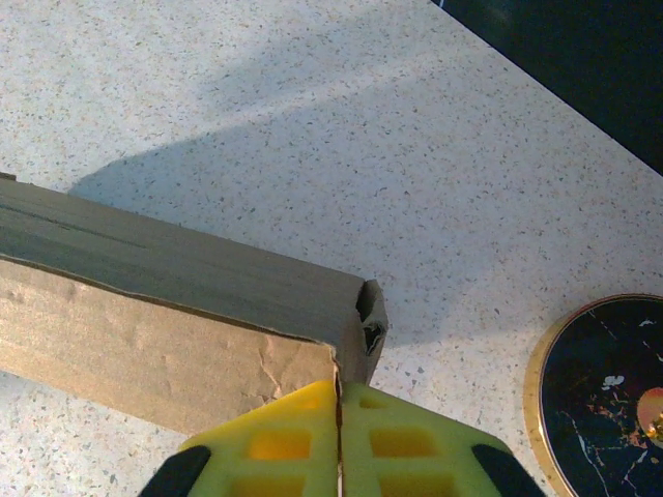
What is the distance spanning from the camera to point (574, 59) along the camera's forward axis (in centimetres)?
32.0

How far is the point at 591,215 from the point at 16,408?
432 mm

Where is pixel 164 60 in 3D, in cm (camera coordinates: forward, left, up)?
(36.8, 15.5, 17.6)

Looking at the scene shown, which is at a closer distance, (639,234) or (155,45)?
(639,234)

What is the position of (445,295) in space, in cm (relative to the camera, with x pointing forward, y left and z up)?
(29.0, -8.1, -3.1)

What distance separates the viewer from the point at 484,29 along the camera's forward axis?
0.366 m

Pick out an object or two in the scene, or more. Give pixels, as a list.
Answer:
- paper box (156, 312)

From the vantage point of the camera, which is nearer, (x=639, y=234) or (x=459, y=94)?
(x=639, y=234)

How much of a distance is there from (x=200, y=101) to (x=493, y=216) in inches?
10.38

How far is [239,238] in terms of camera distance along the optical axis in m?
0.307

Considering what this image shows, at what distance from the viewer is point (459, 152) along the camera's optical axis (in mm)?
331

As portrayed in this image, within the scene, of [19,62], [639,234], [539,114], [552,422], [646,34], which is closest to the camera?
[552,422]

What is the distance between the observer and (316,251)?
0.302 m

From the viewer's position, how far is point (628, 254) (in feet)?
0.981

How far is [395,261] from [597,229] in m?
0.158

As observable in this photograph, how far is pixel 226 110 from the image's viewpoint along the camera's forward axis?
34.8cm

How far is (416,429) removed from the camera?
0.070 metres

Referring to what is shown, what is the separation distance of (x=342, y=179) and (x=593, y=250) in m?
0.197
